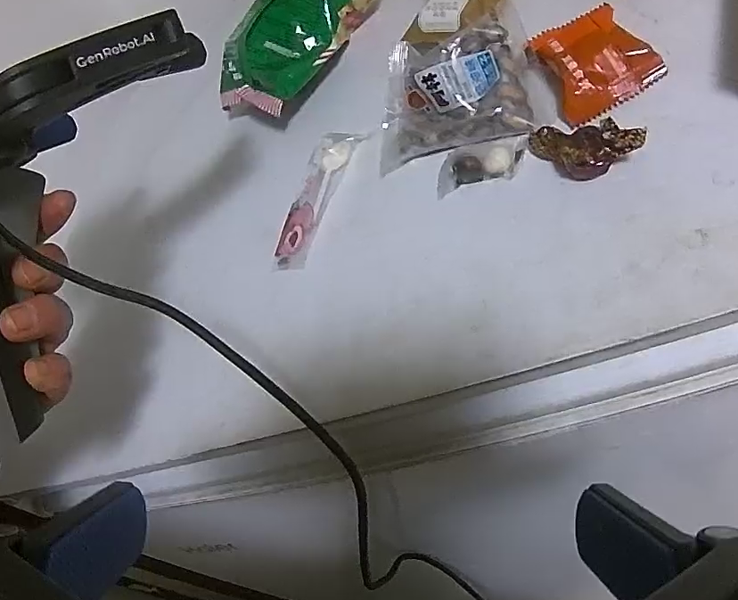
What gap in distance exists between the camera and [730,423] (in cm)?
22.5

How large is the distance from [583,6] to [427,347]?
0.736ft

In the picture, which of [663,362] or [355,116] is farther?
[355,116]

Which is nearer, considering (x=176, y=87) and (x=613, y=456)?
(x=613, y=456)

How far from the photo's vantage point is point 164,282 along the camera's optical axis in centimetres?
43.6

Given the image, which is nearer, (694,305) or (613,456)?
(694,305)

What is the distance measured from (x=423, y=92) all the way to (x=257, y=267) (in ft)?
0.45

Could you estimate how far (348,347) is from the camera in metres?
0.31

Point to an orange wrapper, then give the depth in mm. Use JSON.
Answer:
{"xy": [594, 61], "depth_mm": 294}

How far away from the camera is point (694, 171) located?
0.834ft

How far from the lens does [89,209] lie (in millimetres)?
588

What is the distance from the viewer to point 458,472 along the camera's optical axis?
0.28 metres

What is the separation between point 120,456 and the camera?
36.8 centimetres

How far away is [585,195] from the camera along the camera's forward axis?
28.1cm

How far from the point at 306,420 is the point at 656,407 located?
154 mm

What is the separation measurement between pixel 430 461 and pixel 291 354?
0.09 meters

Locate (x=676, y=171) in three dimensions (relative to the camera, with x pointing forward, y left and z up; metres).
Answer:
(0.260, -0.131, 0.056)

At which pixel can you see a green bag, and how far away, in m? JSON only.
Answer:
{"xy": [298, 35], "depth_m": 0.434}

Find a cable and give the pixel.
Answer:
(220, 347)

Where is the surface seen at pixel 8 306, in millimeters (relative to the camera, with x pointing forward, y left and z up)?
(242, 145, -1)

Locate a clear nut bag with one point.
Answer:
(462, 101)
